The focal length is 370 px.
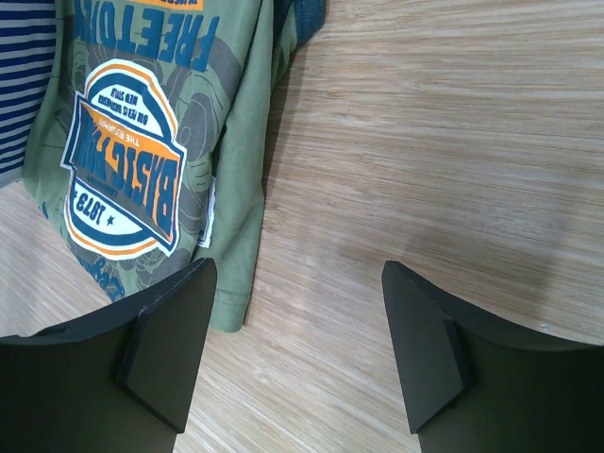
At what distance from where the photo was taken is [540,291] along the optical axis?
132mm

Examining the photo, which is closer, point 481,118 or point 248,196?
point 481,118

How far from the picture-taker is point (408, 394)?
0.379 feet

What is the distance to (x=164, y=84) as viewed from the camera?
0.206 m

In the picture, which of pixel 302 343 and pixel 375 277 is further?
pixel 302 343

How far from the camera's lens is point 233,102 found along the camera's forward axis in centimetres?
17.8

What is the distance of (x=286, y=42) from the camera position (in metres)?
0.179

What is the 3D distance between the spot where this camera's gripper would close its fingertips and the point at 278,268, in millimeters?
54

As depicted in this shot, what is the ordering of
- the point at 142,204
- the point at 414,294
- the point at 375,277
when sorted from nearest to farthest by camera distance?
1. the point at 414,294
2. the point at 375,277
3. the point at 142,204

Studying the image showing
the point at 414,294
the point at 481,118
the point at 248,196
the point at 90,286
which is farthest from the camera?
the point at 90,286

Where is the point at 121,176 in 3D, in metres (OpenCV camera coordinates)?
(-0.118, -0.032, 0.238)

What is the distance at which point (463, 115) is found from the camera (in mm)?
146

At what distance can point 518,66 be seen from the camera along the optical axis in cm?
13.5

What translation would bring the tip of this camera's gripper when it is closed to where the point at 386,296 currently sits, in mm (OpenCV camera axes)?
(36, 10, -2)

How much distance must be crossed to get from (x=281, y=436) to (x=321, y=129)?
166 mm

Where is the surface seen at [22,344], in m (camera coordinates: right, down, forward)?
(-0.038, 0.016, 0.049)

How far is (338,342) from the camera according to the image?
0.181m

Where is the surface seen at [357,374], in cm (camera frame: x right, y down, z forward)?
(2.6, 7.0, 17.5)

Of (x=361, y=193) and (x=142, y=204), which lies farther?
(x=142, y=204)

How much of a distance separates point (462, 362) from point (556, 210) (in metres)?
0.084

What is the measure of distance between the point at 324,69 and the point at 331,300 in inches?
4.53

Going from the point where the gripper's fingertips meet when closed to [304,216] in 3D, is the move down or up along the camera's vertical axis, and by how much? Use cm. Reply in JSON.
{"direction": "up", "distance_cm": 2.3}

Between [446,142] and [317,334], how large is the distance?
0.110 metres

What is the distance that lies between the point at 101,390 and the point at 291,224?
0.136 m

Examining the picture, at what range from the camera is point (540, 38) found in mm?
131

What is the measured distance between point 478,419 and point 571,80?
0.119 metres

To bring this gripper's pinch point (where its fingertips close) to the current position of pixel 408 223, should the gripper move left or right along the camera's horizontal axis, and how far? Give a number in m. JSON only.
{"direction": "right", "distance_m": 0.048}
